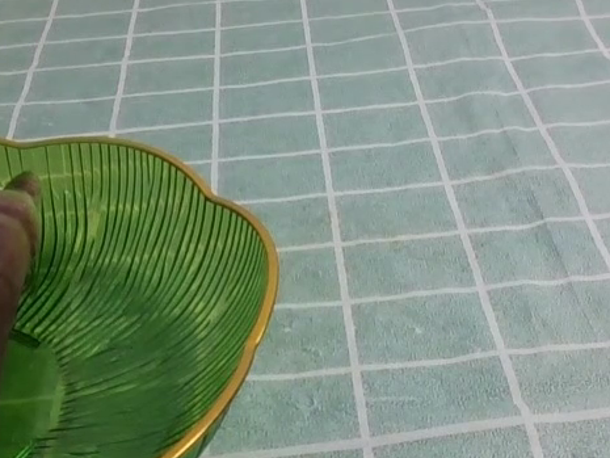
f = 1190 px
sensor-to-surface at (147, 38) distance ... 664 mm
lens-to-green plate @ (169, 272) distance ... 420 mm
the surface at (37, 45) distance from lens ... 670 mm
distance the surface at (185, 176) to the green plate @ (169, 272) ... 35 mm
